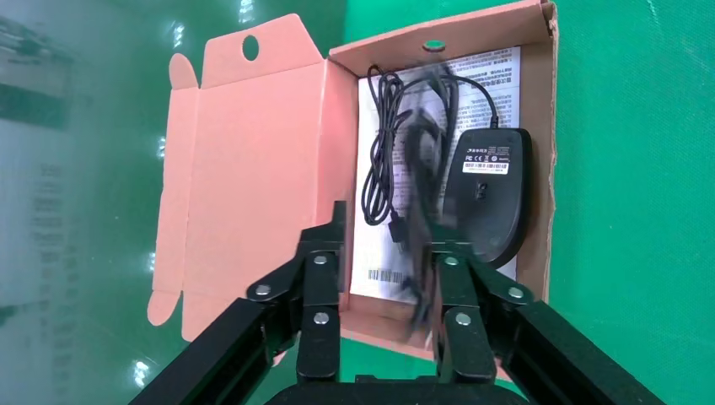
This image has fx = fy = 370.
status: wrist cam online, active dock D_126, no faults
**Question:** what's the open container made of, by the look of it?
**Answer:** cardboard

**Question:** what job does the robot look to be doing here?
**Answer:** packing or unpacking a mouse and cable

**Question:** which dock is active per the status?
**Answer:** The active dock is D_126.

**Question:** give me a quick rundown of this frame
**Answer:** A black two-jaw gripper is over an open cardboard box holding a black computer mouse, black cables and printed paper, on a shiny green surface.

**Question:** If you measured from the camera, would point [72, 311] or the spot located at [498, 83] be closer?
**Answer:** The spot located at [498, 83]

